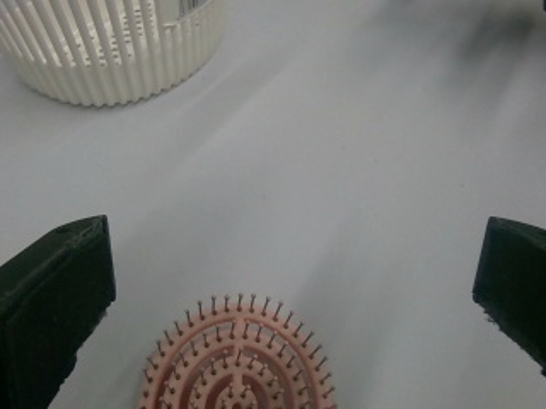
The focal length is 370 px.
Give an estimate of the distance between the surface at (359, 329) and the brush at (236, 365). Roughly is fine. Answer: 6 cm
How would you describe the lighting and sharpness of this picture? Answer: Dim, soft light; slightly grainy and soft
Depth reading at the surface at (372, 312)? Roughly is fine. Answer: 17 cm
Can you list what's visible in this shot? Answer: White slatted basket, pink bristled brush, dark gripper fingers, pale surface
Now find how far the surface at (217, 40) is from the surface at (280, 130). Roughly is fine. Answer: 9 cm
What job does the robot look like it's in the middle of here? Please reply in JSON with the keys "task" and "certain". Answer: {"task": "possibly picking up the pink brush, perhaps to put it in the white basket", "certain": false}
